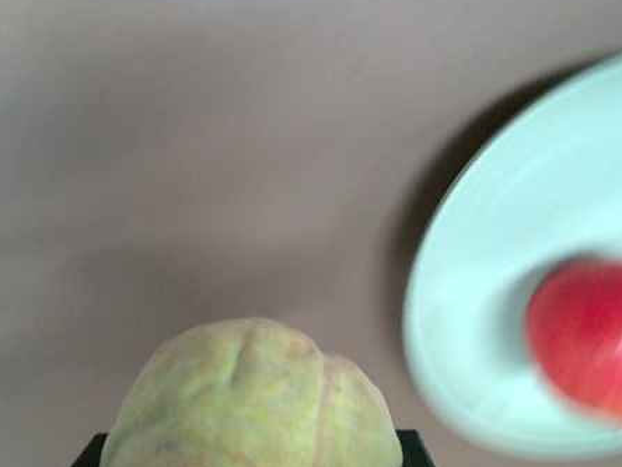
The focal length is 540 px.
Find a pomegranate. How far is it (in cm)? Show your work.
Location: (615, 340)
Edge pixels: (614, 262), (614, 421)
Apparent span = 421 − 262 = 159 px
Physical span ≈ 7.4 cm
Distance from the camera = focal length × physical span ÷ apparent span = 540 × 7.4 ÷ 159 = 25.1 cm
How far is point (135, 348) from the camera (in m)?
0.293
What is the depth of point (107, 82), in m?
0.231
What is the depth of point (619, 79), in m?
0.238
